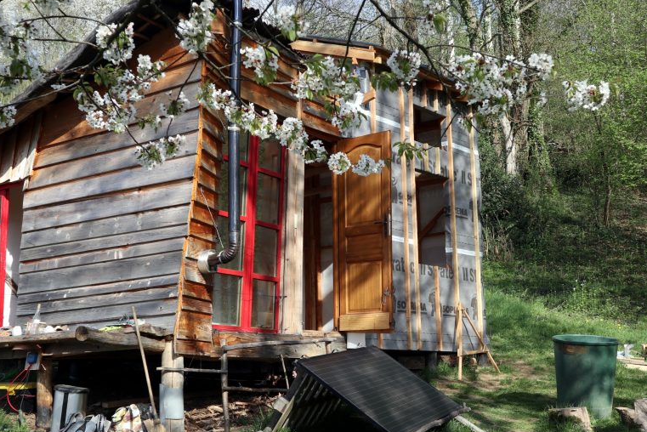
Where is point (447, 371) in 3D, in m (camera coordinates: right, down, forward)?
(1.66, 2.08, 9.76)

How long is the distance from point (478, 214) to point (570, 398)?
12.6 feet

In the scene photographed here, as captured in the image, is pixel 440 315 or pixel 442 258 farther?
pixel 442 258

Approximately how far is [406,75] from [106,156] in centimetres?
448

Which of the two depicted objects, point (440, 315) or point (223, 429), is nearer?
point (223, 429)

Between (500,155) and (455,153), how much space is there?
9619mm

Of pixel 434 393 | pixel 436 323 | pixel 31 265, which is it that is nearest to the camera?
pixel 434 393

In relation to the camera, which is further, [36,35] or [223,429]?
[223,429]

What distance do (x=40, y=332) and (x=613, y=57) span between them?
15980 millimetres

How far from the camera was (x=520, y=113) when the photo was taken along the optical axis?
2034 centimetres

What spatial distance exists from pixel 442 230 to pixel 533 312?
3169mm

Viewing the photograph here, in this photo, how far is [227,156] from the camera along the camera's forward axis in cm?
762

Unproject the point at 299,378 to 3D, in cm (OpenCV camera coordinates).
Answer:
(-20, 134, 604)

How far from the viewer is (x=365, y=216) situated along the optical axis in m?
8.77

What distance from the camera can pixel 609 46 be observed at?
1846 centimetres

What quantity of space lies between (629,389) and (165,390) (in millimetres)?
5647

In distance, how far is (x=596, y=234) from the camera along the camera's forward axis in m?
19.7

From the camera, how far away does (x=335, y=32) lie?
21.2 metres

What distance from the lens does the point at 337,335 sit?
8459 mm

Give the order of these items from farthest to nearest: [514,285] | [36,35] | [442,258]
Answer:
[514,285]
[442,258]
[36,35]

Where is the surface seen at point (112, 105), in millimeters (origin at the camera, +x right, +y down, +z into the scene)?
(-1287, -677, 4410)

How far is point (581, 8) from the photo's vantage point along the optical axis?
21.8m

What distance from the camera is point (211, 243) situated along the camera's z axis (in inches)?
278
